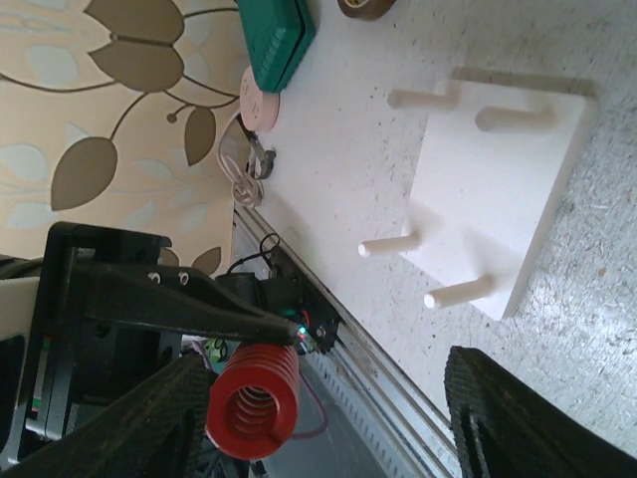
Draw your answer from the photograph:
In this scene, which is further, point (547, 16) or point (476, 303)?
point (476, 303)

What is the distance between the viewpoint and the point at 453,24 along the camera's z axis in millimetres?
308

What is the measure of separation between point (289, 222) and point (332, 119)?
18.6cm

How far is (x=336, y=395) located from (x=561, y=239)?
365 millimetres

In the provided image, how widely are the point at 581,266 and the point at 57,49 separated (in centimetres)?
69.1

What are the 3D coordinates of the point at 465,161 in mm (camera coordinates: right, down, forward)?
(114, -57, 293)

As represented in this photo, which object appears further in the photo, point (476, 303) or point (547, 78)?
point (476, 303)

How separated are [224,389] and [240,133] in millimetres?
636

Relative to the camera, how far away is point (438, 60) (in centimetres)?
32.3

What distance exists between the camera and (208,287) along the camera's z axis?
0.201 m

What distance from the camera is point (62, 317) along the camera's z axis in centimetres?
16.3

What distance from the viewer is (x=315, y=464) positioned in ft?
1.943

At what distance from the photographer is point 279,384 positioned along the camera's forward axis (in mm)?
133

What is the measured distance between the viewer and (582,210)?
0.780 feet

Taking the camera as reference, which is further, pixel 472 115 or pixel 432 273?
pixel 432 273

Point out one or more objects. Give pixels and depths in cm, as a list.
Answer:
- spring (253,400): 14.3 cm

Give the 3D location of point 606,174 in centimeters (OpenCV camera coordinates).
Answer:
(17.1, -3.7, 22.5)

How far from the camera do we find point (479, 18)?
0.287 m
